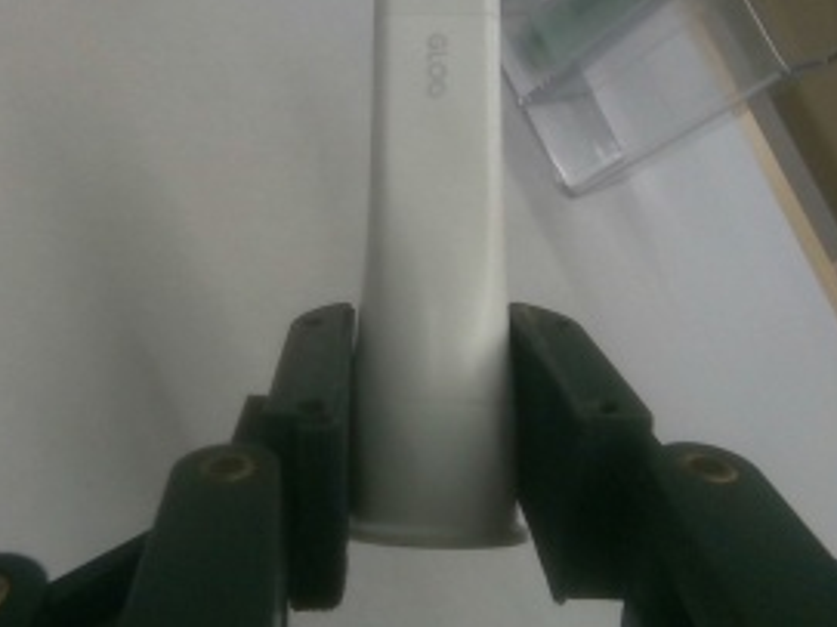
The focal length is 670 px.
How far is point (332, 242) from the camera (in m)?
0.192
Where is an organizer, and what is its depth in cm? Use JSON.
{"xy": [656, 26], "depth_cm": 22.0}
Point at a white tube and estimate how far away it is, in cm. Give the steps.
Position in the image: (430, 446)
Edges: (369, 248), (501, 248)
Size in pixels = 501 - 369 = 132 px
Real size ≈ 1.6 cm
Depth = focal length * real size / size in pixels = 670 * 1.6 / 132 = 8.1 cm
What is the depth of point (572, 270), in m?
0.253
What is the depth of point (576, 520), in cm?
6.6
